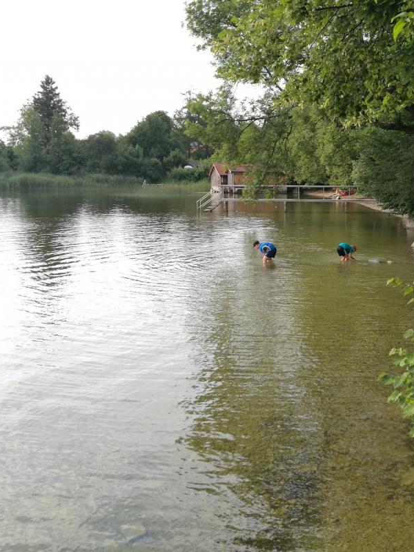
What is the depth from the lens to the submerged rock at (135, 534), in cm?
549.2
